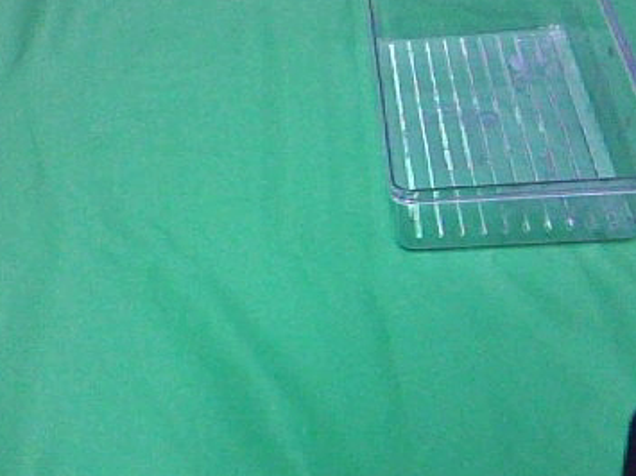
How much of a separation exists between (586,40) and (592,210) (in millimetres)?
140

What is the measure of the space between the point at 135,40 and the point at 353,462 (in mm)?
331

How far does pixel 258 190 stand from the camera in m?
0.49

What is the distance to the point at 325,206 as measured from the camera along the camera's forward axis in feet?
1.58

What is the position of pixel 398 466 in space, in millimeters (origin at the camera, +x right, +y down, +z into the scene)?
(34, 98, 383)

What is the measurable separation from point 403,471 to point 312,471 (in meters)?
0.04

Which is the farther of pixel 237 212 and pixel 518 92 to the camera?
pixel 518 92

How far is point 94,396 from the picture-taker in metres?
0.41

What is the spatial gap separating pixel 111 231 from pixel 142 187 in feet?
0.12

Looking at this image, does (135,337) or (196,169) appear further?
(196,169)

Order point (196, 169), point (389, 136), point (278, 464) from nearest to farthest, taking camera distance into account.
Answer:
point (278, 464) → point (389, 136) → point (196, 169)

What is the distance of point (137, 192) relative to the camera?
1.616 ft

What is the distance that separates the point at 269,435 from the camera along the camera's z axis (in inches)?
15.49

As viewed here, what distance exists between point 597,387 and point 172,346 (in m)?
0.20

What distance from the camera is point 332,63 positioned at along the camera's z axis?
0.56 metres

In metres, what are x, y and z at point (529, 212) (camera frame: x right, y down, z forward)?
(0.109, -0.013, 0.466)

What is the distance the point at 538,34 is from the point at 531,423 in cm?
27.5

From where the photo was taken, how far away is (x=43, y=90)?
552mm

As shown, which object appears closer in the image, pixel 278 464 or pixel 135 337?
pixel 278 464

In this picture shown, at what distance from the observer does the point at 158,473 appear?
1.258 feet

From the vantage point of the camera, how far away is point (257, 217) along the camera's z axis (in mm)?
477

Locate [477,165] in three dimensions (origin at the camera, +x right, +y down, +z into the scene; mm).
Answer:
(88, -40, 496)

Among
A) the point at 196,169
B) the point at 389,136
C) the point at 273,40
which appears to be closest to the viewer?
the point at 389,136
